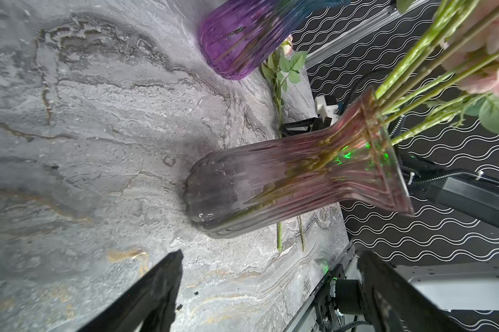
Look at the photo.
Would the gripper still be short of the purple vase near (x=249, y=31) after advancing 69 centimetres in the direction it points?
No.
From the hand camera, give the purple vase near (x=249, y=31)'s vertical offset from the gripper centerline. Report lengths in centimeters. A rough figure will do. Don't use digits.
Up by eleven centimetres.
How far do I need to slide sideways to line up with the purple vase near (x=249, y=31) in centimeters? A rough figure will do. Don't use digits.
Left by four centimetres.
